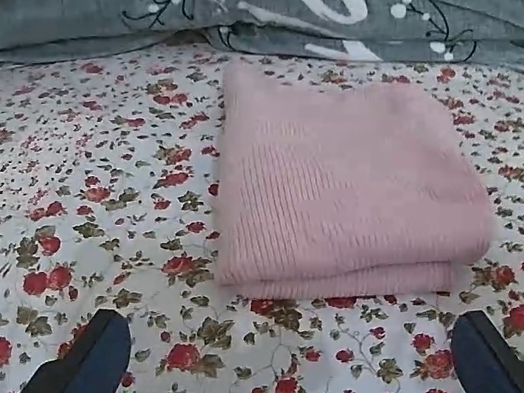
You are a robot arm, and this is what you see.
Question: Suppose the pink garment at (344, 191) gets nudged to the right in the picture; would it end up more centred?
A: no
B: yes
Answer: A

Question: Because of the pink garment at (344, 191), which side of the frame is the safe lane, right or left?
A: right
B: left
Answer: B

